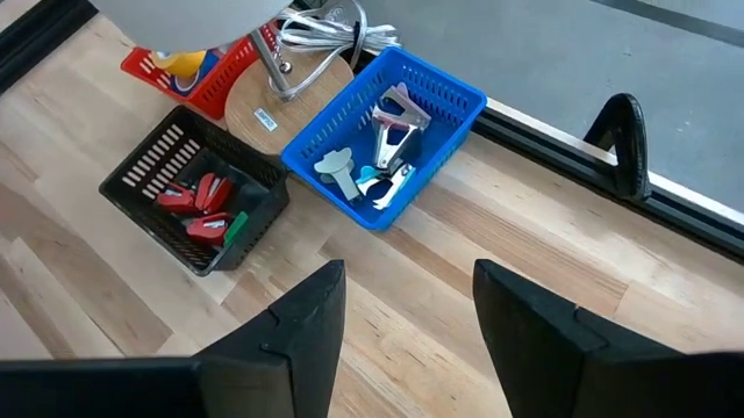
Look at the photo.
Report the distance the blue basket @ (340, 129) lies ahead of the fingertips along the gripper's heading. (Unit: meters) 0.270 m.
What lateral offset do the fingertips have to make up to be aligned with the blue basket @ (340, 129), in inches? Left: 1.9 in.
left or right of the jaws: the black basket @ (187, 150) Left.
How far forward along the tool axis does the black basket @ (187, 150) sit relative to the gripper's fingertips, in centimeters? 29.4 cm.
